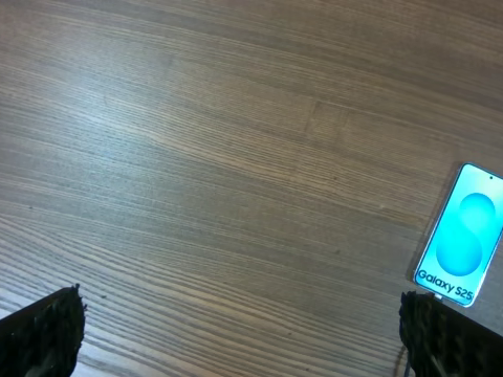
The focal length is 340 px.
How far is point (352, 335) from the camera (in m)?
0.367
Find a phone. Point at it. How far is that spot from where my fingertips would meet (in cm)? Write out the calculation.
Where the fingertips would meet: pixel (245, 309), depth ~ 9.5 cm
Phone: pixel (465, 235), depth ~ 37.1 cm
Forward = object depth - fingertip depth = 37.1 - 9.5 = 27.6 cm
Right of the fingertips ~ 24.0 cm
Down from the fingertips ~ 1.7 cm
Total distance = sqrt(forward**2 + right**2 + down**2) = sqrt(27.6**2 + 24.0**2 + 1.7**2) = 36.6 cm
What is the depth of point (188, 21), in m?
0.380
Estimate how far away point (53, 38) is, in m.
0.374
